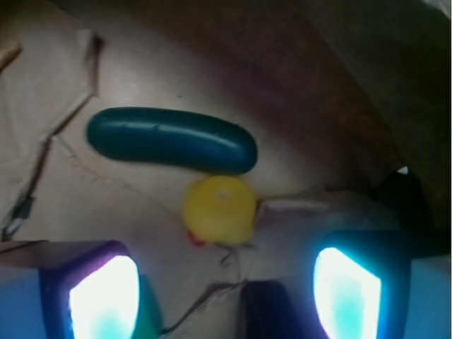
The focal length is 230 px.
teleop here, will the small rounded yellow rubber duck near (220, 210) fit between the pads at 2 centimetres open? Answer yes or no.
No.
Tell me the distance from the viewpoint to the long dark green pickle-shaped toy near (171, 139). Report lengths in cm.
9.2
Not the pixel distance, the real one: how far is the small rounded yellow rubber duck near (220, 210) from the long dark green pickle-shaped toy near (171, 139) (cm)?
3.5
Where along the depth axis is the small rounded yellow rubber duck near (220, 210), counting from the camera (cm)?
9.5
